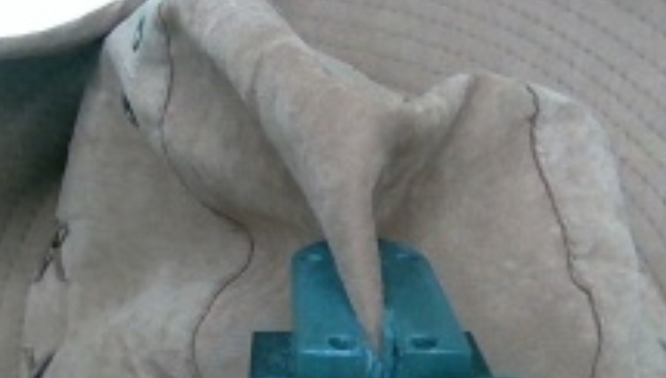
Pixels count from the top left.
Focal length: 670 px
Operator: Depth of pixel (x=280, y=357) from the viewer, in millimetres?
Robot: Approx. 93 mm.
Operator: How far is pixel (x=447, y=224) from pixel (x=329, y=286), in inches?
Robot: Approx. 2.1 in.
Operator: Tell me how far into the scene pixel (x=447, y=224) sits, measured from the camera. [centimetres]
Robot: Approx. 14.7 cm.
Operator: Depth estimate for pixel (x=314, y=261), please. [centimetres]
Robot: Approx. 11.2 cm.
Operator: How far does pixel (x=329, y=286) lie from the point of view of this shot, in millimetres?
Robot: Approx. 100 mm.
